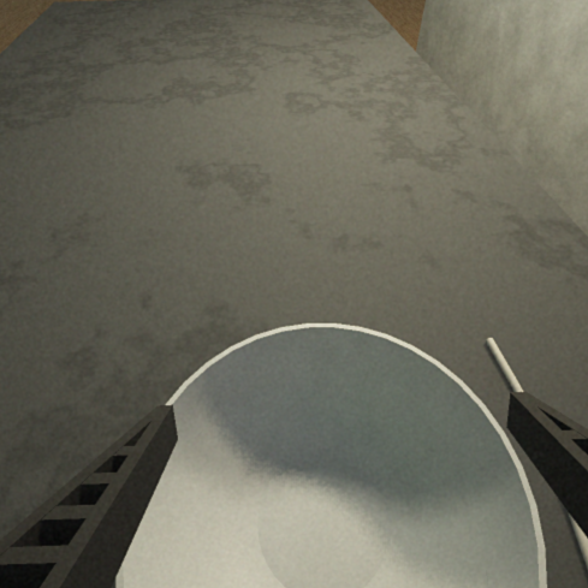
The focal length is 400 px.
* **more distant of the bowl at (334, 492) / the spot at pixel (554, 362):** The spot at pixel (554, 362)
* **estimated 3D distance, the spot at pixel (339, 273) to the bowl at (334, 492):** 19.1 cm
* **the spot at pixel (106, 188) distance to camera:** 46.8 cm
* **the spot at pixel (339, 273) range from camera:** 37.4 cm
